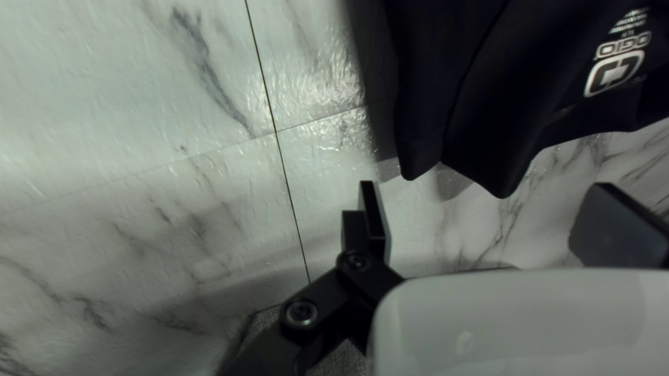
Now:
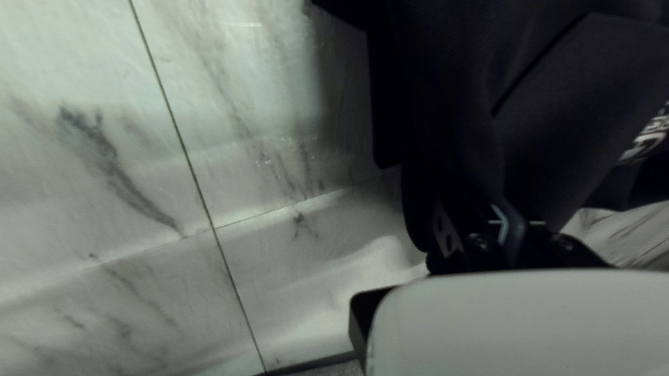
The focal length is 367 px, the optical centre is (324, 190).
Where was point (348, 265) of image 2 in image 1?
[384, 183]
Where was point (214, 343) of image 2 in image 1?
[270, 254]
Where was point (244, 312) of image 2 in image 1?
[297, 222]
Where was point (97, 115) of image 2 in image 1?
[198, 16]
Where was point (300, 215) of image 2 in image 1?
[344, 125]
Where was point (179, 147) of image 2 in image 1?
[254, 49]
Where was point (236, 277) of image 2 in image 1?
[291, 184]
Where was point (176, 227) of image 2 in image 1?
[247, 126]
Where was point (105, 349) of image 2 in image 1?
[184, 247]
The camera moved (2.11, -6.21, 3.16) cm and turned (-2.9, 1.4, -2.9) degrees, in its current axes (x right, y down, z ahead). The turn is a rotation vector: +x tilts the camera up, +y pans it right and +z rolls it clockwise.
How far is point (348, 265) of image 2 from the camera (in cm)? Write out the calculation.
Match in image 1: (384, 183)
Lens distortion: small
Without the rotation = (384, 183) rotated by (2.9, -1.4, 2.9) degrees = (376, 167)
Parallax in y = 167 - 265 = -98 px
Pixels from centre = 167 - 190 = -23 px
Depth = (focal length · move down - pixels from centre · move ahead) / parallax = (367 · (-6.21) - (-23) · 3.16) / (-98) = (-2279.07 - (-72.68)) / (-98) = -2206.39 / (-98) = 22.5 cm
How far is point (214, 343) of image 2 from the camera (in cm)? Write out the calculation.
Match in image 1: (270, 254)
Lens distortion: small
Without the rotation = (270, 254) rotated by (2.9, -1.4, 2.9) degrees = (259, 232)
Parallax in y = 232 - 343 = -111 px
Pixels from centre = 232 - 190 = 42 px
Depth = (focal length · move down - pixels from centre · move ahead) / parallax = (367 · (-6.21) - 42 · 3.16) / (-111) = (-2279.07 - 132.72) / (-111) = -2411.79 / (-111) = 21.7 cm
